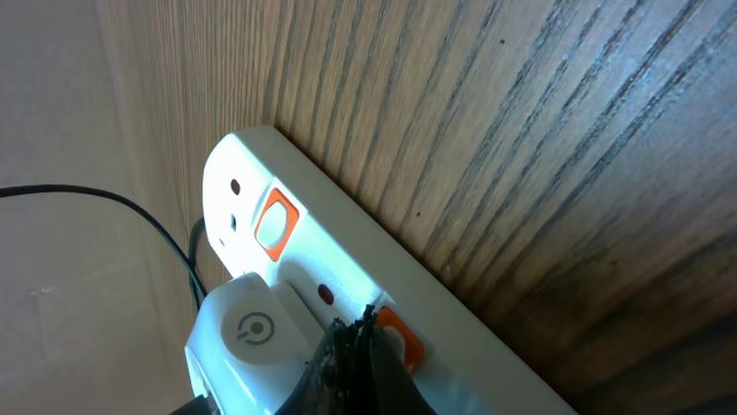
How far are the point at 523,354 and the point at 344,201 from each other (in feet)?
0.224

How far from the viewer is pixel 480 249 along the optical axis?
9.6 centimetres

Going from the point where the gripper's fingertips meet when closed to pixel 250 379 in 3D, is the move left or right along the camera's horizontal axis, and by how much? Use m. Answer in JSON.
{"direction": "left", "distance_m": 0.027}

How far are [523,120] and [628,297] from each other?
0.135ft

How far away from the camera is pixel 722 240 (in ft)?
0.199

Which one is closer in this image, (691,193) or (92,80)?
(691,193)

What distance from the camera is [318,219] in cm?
11.5

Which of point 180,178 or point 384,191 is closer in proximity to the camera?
point 384,191

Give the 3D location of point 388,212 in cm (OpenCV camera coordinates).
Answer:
(0.7, 0.2, 11.7)

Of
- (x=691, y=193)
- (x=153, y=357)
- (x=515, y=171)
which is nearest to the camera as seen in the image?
(x=691, y=193)

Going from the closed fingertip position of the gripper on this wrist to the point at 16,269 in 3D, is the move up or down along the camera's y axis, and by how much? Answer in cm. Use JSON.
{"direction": "down", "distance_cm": 3.6}

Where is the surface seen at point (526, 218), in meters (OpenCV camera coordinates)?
(0.037, 0.003, 0.084)

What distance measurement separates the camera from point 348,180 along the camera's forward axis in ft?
0.418

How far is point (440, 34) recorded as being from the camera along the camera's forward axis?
8.6 centimetres

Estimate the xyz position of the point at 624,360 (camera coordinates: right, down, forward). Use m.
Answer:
(0.054, 0.032, 0.078)

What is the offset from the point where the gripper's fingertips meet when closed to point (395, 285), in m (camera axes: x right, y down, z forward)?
(0.009, -0.013, 0.007)

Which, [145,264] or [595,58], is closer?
[595,58]

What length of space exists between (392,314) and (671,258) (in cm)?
6.0

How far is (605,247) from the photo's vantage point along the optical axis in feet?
0.243

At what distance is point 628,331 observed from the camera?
0.076m

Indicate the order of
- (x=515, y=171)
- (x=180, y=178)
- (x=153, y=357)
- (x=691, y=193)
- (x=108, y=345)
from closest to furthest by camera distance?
(x=691, y=193)
(x=515, y=171)
(x=180, y=178)
(x=108, y=345)
(x=153, y=357)

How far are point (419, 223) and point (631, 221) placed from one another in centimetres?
5.2

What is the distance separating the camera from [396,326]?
97 millimetres

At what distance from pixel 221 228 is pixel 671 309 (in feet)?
0.483

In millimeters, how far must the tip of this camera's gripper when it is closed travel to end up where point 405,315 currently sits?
13

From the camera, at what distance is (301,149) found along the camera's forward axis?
14.3cm
